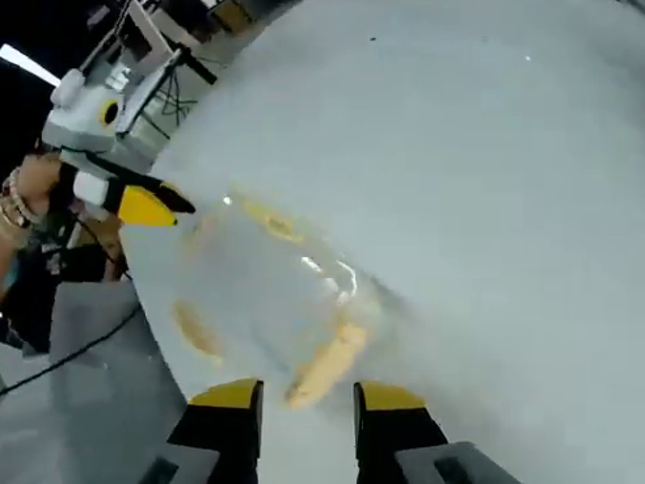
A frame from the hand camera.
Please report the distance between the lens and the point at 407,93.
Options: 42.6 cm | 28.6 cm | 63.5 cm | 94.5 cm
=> 28.6 cm
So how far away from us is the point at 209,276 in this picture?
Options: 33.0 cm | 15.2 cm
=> 33.0 cm
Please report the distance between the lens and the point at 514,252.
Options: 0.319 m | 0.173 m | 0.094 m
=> 0.173 m
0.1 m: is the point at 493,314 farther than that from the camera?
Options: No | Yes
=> Yes
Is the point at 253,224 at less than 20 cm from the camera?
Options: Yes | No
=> No
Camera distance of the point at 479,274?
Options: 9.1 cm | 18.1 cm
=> 18.1 cm
